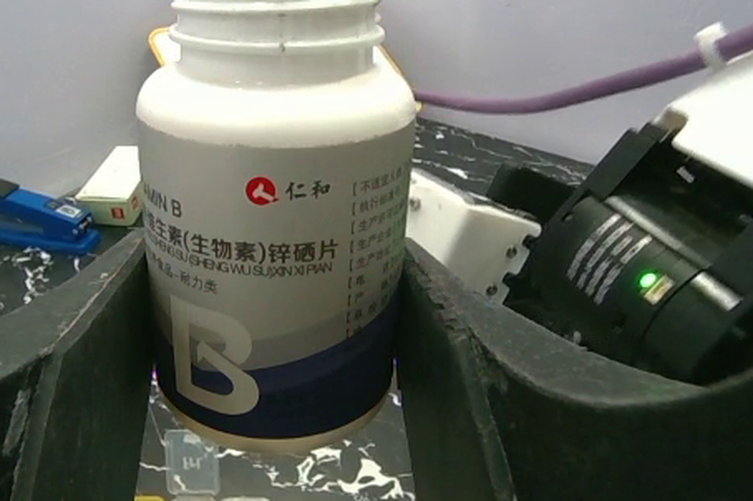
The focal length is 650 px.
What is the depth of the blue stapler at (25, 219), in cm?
63.8
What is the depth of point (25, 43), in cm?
67.7
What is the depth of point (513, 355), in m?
0.080
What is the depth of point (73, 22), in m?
0.710
